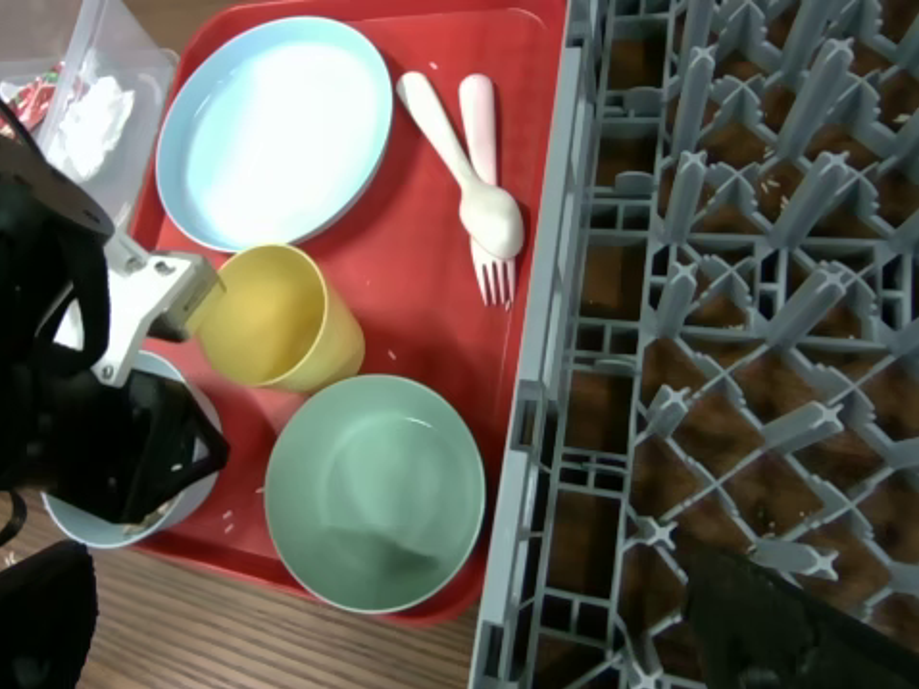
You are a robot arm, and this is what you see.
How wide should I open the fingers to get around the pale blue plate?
Best guess: 185 mm.

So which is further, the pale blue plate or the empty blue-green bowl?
The pale blue plate is the farther one.

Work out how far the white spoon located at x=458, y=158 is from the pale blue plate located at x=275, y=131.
144 mm or so.

